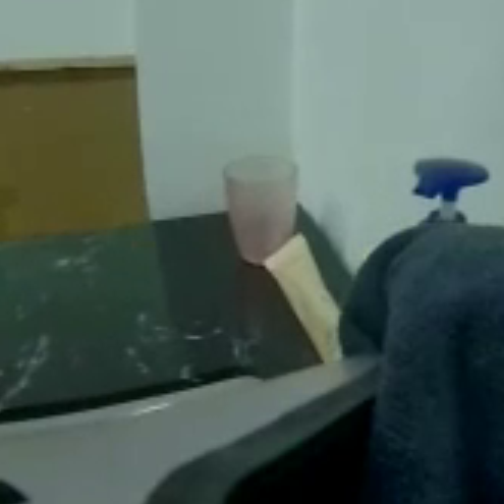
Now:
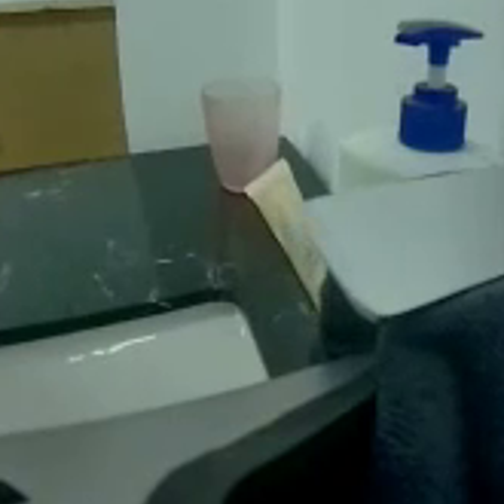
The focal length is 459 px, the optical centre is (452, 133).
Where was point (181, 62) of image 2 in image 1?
[201, 132]
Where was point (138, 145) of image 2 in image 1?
[160, 212]
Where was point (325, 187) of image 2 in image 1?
[340, 263]
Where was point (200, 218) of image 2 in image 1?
[220, 290]
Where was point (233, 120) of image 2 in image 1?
[253, 199]
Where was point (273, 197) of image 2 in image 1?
[291, 271]
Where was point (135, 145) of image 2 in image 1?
[157, 212]
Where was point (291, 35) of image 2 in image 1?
[306, 108]
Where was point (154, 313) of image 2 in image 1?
[185, 388]
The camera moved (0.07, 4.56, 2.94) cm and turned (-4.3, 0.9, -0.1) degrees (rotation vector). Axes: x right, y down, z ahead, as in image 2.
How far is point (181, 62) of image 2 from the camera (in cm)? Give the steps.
Same point in image 1: (201, 132)
Lens distortion: too large to triangulate
Estimated depth ≈ 52.6 cm
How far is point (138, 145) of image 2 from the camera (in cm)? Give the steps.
Same point in image 1: (160, 212)
Lens distortion: too large to triangulate
Estimated depth ≈ 52.2 cm
